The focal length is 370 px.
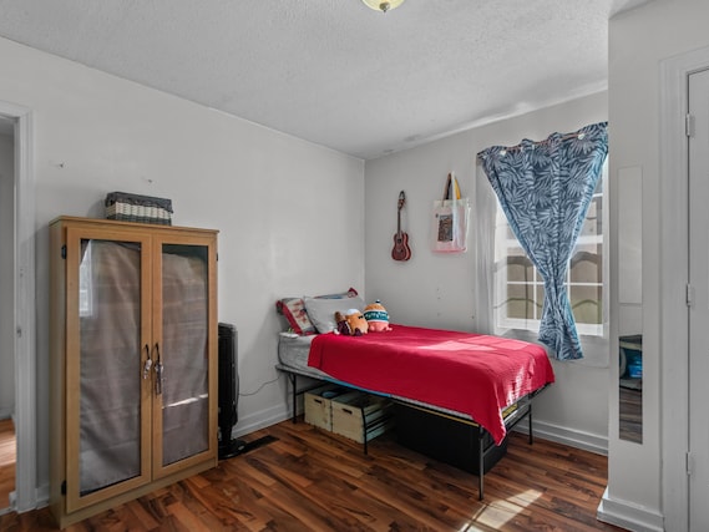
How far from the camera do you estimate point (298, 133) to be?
11.5ft

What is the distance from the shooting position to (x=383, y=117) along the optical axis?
123 inches

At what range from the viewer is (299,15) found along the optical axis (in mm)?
1884

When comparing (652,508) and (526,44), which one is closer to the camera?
(652,508)

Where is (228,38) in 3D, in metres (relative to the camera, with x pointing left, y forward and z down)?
(0.69, 2.09, -1.27)

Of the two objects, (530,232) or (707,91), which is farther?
(530,232)

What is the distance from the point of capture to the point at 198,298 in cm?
254

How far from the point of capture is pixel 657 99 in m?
1.74

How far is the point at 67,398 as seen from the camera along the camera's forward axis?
2.02 meters

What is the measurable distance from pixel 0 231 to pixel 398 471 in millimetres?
3926

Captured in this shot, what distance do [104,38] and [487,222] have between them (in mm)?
2932

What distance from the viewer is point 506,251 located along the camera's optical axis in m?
3.18

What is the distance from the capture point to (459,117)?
123 inches

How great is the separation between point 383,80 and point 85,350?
2439mm

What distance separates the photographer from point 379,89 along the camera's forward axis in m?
2.64

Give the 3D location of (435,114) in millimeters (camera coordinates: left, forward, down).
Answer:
(-671, 3040, -1253)

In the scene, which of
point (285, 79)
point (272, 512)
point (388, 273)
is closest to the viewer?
point (272, 512)

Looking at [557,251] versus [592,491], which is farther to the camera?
[557,251]

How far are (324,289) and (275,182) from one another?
1.16 metres

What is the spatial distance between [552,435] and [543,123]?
8.04 ft

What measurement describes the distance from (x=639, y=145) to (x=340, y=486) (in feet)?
8.25

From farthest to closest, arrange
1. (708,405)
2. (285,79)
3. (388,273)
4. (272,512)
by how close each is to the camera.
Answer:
(388,273) > (285,79) > (272,512) > (708,405)

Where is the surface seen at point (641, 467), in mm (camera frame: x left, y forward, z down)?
(-1414, 1782, 994)
